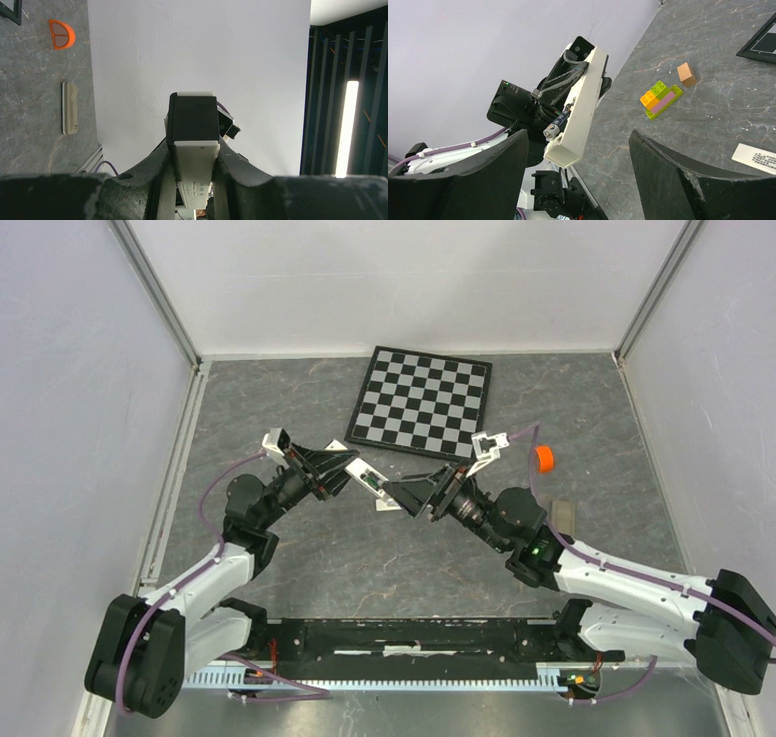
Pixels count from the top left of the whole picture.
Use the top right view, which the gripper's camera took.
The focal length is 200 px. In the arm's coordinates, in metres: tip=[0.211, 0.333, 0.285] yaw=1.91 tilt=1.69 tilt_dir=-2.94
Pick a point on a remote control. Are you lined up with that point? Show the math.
Remote control: at (757, 158)
Spot straight below the gripper: (582, 134)
Offset right in the picture ≈ 0.073 m
Offset up in the picture ≈ 0.065 m, after correcting for the viewing angle (in raw pixels, the point is below the landing spot)
Picture right, in the arm's axes = (cos(yaw), sin(yaw)) = (cos(1.91), sin(1.91)) = (-0.333, 0.943)
Picture up, in the arm's axes = (-sin(yaw), cos(yaw)) = (-0.943, -0.333)
Move = offset right × picture right + offset up × picture up = 0.073 × (-0.333, 0.943) + 0.065 × (-0.943, -0.333) = (-0.086, 0.047) m
Target = tip + move = (0.211, 0.333) + (-0.086, 0.047) = (0.125, 0.380) m
Length of the move = √((-0.086)² + 0.047²) = 0.098 m
Lined up (within 0.02 m)? 0.098 ≥ 0.02, so no
